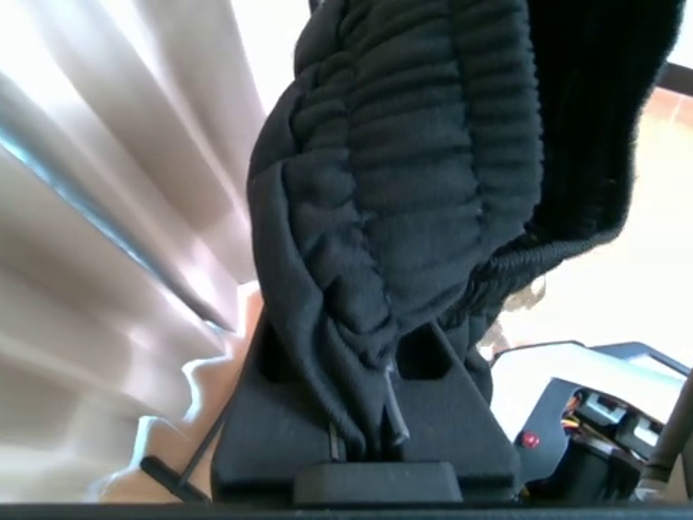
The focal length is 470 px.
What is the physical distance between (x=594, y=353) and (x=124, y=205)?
0.951 meters

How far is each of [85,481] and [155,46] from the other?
0.979 meters

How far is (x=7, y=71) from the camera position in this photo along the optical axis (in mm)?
494

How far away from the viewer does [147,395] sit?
107.5 centimetres

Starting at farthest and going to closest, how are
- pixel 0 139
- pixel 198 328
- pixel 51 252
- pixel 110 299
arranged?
pixel 198 328 > pixel 110 299 > pixel 51 252 > pixel 0 139

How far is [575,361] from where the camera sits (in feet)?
3.294

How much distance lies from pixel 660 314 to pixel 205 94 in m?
1.228

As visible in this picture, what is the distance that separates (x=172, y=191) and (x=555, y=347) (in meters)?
0.845

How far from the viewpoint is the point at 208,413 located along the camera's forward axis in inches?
49.15

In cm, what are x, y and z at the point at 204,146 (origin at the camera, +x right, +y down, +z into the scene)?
(-27.9, -22.2, 90.2)

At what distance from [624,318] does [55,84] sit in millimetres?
1353

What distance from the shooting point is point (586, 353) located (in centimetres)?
100.9

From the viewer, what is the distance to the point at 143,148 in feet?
2.593

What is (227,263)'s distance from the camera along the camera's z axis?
1235 millimetres

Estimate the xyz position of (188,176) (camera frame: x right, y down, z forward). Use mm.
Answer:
(-313, -164, 908)

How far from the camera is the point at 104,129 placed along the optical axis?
68.6cm

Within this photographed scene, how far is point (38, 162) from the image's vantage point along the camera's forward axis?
0.581 meters

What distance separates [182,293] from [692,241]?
4.392ft

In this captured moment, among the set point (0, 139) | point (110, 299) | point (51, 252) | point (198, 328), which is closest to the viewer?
point (0, 139)

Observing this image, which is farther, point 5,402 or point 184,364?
point 184,364

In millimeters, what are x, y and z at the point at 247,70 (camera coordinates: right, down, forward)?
(-183, -349, 853)

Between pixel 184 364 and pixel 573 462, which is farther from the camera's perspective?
pixel 184 364
